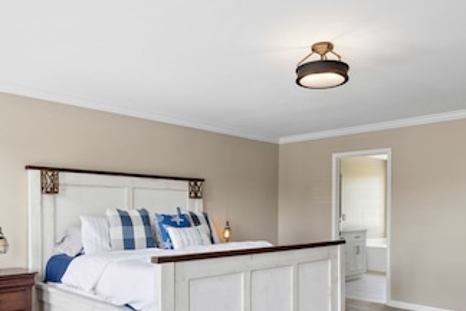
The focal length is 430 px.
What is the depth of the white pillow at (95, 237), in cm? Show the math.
Edges: (92, 215), (92, 254)
Actual size ≈ 36.0 cm
Size in pixels = 254 − 215 = 39 px
Depth = focal length × actual size / size in pixels = 430 × 36.0 / 39 = 396.9 cm
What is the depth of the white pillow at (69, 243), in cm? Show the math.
Edges: (71, 225), (71, 257)
Actual size ≈ 29.3 cm
Size in pixels = 257 − 225 = 32 px
Depth = focal length × actual size / size in pixels = 430 × 29.3 / 32 = 393.7 cm
